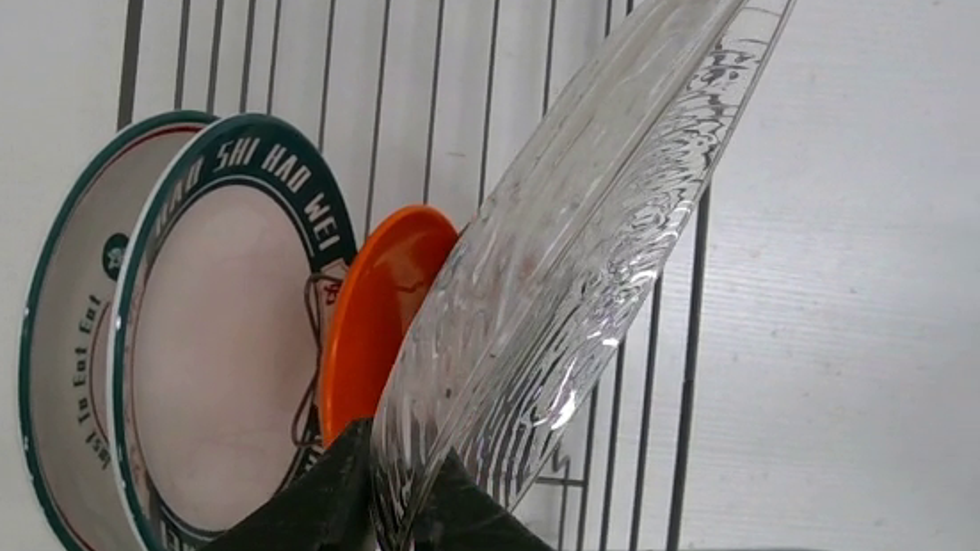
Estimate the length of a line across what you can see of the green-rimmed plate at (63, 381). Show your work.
Actual size ≈ 14.5 cm
Edges: (65, 547), (133, 124)
Size in the image = √((133 - 65)² + (547 - 124)²) = 428 px
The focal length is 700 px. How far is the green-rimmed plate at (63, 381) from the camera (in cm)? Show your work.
Depth = focal length × actual size / size in the image = 700 × 14.5 / 428 = 23.7 cm
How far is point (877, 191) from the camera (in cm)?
38.8
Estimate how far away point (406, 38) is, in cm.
40.1
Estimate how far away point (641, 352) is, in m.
0.394
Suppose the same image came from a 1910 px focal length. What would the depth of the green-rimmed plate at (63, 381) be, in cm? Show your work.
Depth = focal length × actual size / size in the image = 1910 × 14.5 / 428 = 64.7 cm
